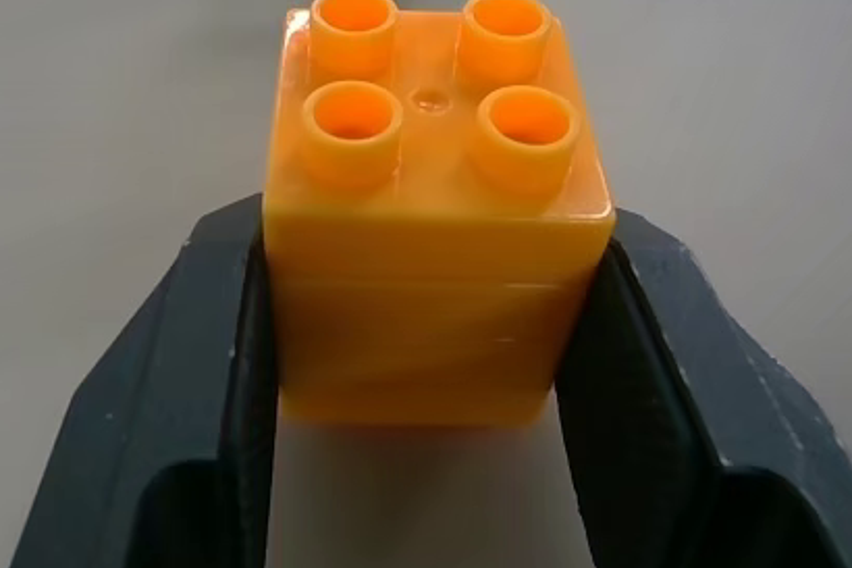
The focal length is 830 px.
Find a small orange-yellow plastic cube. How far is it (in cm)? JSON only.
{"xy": [439, 217], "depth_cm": 7.4}
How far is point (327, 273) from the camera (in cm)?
7.7
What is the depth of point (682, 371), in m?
0.064
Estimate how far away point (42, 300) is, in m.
0.100
